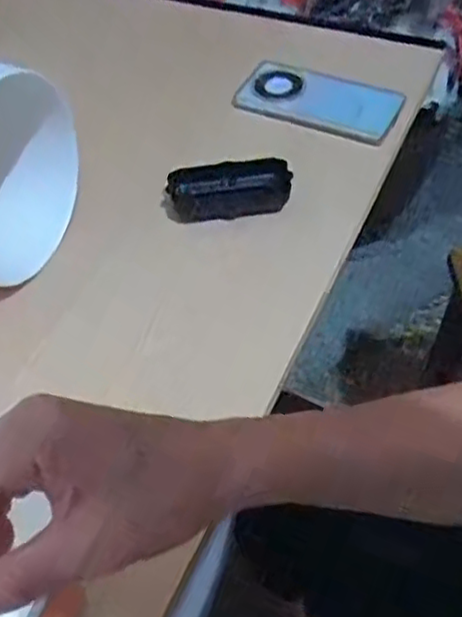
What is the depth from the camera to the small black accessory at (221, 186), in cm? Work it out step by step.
Opposite edges: (167, 196), (292, 177)
Physical span across the view ~ 11.8 cm
Span in pixels = sqrt((292 - 167)**2 + (196 - 177)**2) = 126 px
Focal length ~ 680 px
Depth = focal length * physical span / span in pixels = 680 * 11.8 / 126 = 63.7 cm
